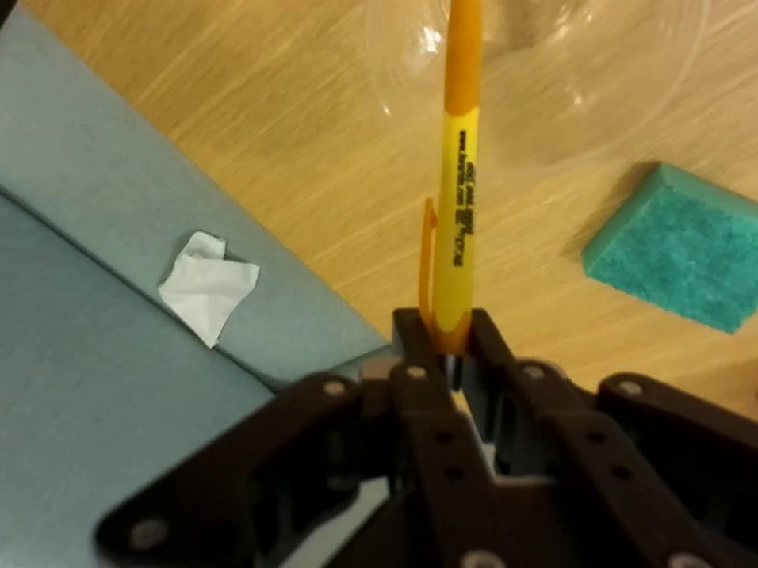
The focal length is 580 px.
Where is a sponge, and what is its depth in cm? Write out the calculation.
Location: (696, 249)
Edge pixels: (679, 314), (731, 192)
Size in the image = √((731 - 679)² + (314 - 192)²) = 133 px
Real size ≈ 6.3 cm
Depth = focal length · real size / size in the image = 580 · 6.3 / 133 = 27.5 cm
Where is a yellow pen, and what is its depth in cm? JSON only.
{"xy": [464, 63], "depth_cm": 15.5}
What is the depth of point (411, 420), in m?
0.102
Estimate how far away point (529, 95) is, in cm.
26.0
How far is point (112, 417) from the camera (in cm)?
71.5
